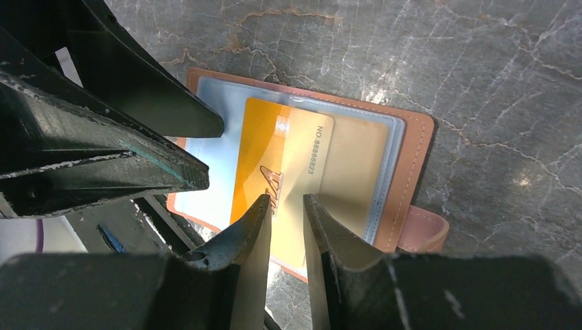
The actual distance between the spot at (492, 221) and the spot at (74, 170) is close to 178 millimeters.
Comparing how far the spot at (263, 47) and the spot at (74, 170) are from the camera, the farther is the spot at (263, 47).
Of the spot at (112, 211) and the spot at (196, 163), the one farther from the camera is the spot at (112, 211).
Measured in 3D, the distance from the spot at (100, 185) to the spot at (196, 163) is 45 millimeters.
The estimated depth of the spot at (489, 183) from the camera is 118 millimeters.
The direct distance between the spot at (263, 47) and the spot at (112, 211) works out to 231 millimeters.
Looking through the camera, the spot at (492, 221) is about 119 millimeters away.
